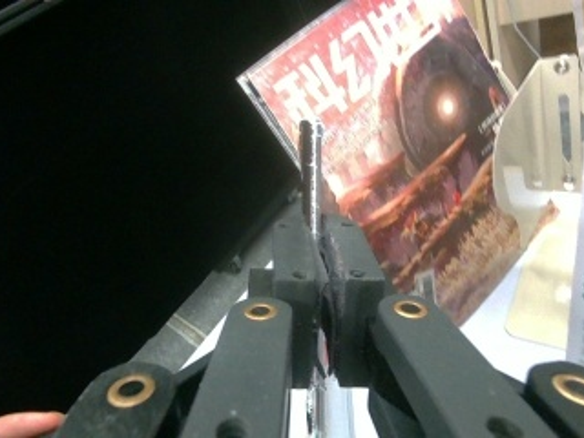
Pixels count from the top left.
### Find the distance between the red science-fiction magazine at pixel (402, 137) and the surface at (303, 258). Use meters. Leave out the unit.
0.224

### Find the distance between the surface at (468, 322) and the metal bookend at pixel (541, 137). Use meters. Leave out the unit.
0.165

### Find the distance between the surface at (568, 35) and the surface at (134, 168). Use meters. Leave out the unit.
1.704

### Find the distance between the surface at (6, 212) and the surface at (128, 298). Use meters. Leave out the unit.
0.433

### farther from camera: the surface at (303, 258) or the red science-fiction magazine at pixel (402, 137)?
red science-fiction magazine at pixel (402, 137)

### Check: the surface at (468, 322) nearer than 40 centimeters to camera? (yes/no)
Yes.

